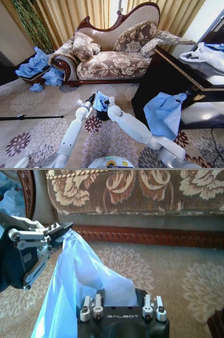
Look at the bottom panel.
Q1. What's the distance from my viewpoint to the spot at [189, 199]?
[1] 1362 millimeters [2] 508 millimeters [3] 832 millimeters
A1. [2] 508 millimeters

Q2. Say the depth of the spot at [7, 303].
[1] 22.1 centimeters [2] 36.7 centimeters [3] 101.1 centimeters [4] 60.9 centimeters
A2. [4] 60.9 centimeters

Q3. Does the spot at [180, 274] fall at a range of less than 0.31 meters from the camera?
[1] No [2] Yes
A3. [1] No

